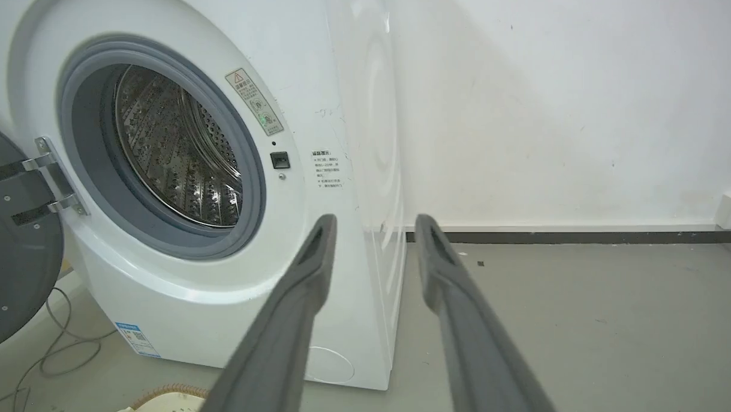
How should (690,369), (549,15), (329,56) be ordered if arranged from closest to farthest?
(329,56), (690,369), (549,15)

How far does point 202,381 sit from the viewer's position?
2.108 feet

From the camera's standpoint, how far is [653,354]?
1.800 ft

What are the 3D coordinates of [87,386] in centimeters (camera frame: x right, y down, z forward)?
(-66.0, 42.8, 66.8)

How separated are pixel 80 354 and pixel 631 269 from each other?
4.848 feet

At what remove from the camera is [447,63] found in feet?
2.39

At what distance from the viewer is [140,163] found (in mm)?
570

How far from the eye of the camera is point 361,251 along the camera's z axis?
400 mm

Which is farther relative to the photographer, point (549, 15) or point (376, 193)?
point (549, 15)

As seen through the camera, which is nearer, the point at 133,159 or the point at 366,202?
the point at 366,202

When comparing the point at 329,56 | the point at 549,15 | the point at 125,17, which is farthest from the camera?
the point at 549,15

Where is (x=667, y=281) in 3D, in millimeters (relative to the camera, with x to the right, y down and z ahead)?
(747, 188, 686)

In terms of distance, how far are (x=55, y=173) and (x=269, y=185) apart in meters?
0.39

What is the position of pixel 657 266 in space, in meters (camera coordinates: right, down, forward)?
(0.768, 0.159, 0.735)

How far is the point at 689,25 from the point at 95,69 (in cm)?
110.1

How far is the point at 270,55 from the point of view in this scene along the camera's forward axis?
0.987ft

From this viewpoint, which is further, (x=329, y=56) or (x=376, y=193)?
(x=376, y=193)

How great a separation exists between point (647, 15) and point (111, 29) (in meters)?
0.97

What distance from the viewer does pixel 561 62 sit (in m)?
0.68

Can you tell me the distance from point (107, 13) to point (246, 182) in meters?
0.25

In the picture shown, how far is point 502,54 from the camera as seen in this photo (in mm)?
694

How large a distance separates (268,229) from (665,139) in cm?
94.8

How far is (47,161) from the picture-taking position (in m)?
0.46
